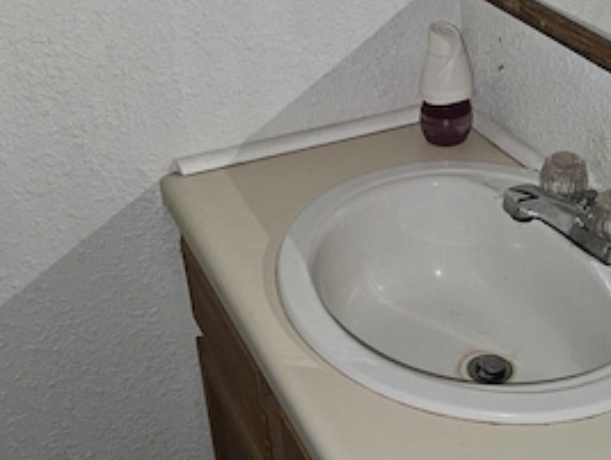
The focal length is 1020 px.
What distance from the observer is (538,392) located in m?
0.92

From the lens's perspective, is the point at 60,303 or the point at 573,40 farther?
the point at 60,303

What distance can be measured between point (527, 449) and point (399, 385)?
0.14m

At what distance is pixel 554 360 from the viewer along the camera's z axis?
1.13 meters

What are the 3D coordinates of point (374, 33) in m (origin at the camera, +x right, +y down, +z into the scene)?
(0.10, -0.27, 1.39)

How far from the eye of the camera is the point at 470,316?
1244 mm

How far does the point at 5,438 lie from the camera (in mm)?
1476

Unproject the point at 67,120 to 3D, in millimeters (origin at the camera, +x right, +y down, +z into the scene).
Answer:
(-293, -136, 1302)

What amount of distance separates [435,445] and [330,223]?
1.33 ft

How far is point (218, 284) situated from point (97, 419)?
47cm

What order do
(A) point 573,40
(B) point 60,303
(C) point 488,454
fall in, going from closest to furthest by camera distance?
(C) point 488,454 < (A) point 573,40 < (B) point 60,303

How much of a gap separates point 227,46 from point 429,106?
28 cm

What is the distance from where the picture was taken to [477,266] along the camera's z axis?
1.28 meters

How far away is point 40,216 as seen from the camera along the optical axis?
1349 millimetres

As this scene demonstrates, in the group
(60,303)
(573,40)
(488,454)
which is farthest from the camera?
(60,303)

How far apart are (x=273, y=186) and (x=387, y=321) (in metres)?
0.24

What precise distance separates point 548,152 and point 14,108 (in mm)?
666

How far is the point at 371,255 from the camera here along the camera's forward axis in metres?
1.29

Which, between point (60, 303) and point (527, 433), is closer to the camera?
point (527, 433)

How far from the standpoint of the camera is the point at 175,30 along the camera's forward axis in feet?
4.25

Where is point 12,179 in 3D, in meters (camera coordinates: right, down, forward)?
(-0.36, -0.06, 1.31)

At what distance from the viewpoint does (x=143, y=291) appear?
146 centimetres

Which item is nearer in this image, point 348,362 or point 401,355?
point 348,362
